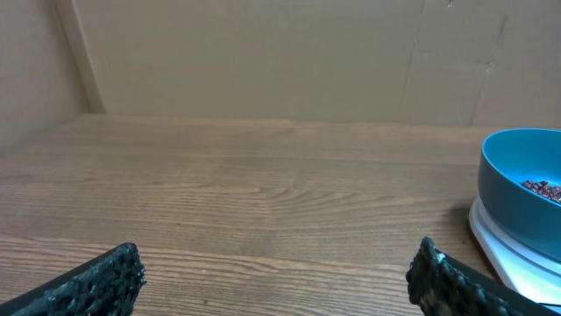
fingertips → the blue bowl at column 521, row 150: 37.1 cm
jaw tip to the scale at column 529, row 271 distance: 28.7 cm
